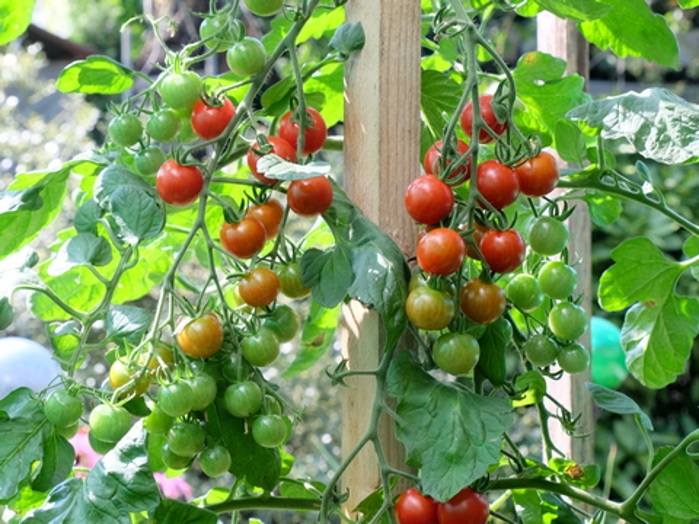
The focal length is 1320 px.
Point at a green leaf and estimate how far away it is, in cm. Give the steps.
Pixel: (446, 428)
Edges: (395, 358), (481, 475)
Span in pixels = √((481 − 395)² + (475 − 358)²) = 145 px
Physical span ≈ 7.8 cm
Depth = focal length × physical span ÷ span in pixels = 1320 × 7.8 ÷ 145 = 71.0 cm
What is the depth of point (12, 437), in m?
0.755
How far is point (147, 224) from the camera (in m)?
0.743
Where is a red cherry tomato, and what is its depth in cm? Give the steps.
Pixel: (497, 184)
Edges: (485, 162), (508, 204)
Span in pixels = √((508 − 485)² + (204 − 162)²) = 48 px
Physical span ≈ 2.6 cm
Depth = focal length × physical span ÷ span in pixels = 1320 × 2.6 ÷ 48 = 71.5 cm
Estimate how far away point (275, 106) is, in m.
0.816
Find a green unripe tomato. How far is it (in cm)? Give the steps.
Pixel: (456, 352)
Edges: (433, 351), (479, 354)
Span in pixels = √((479 − 433)² + (354 − 351)²) = 46 px
Physical span ≈ 2.6 cm
Depth = focal length × physical span ÷ span in pixels = 1320 × 2.6 ÷ 46 = 74.6 cm
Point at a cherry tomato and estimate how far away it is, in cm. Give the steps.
Pixel: (428, 200)
Edges: (405, 200), (453, 200)
Span in pixels = 453 − 405 = 48 px
Physical span ≈ 2.6 cm
Depth = focal length × physical span ÷ span in pixels = 1320 × 2.6 ÷ 48 = 71.5 cm
